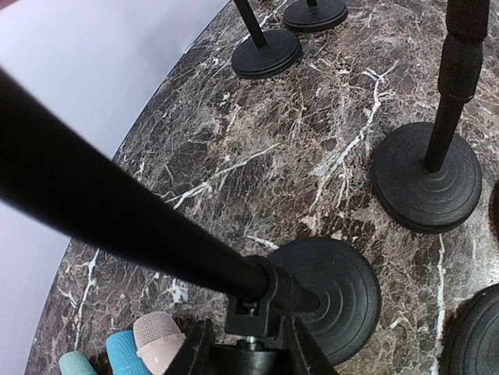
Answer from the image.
From the wrist camera's view, if the gripper slides right, is it moving toward or away from the beige microphone?
1) toward
2) away from
Answer: 2)
Imagine arms parked at each side of the frame. Which arm, left or right, would need to stretch more to reach the tall stand at (x=426, y=175)?
1) right
2) left
Answer: 2)
Which way should the camera pan to push the beige microphone out of the frame as quickly as possible: left or right?
1) left
2) right
Answer: 2)
Scanning the photo from its left edge to its right, does the centre come before or after the tall stand at (x=426, y=175)?
1) before
2) after
Answer: 1)
